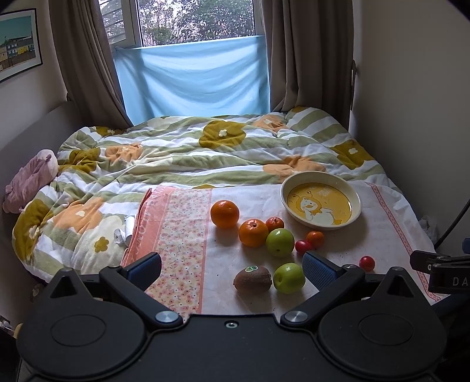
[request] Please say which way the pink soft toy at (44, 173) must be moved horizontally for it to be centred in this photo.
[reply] Right
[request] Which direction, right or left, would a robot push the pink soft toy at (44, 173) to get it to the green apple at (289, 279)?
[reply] Right
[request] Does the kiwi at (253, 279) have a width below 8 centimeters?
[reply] Yes
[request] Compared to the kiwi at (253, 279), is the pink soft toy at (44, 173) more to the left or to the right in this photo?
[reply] Left
